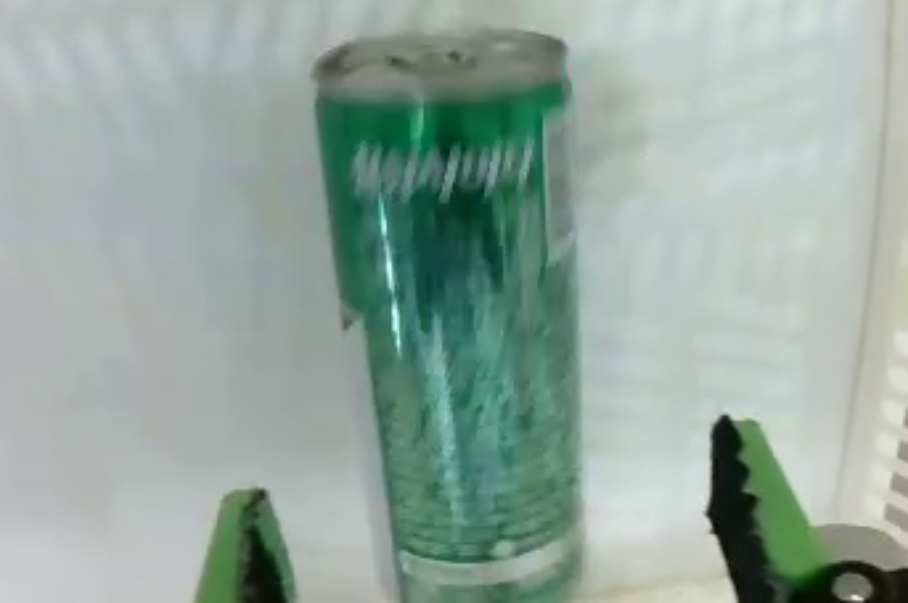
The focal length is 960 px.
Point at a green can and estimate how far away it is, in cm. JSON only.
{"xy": [443, 130], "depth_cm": 17.7}
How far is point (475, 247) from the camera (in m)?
0.185
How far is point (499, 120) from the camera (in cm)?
17.8
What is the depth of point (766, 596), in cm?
10.4
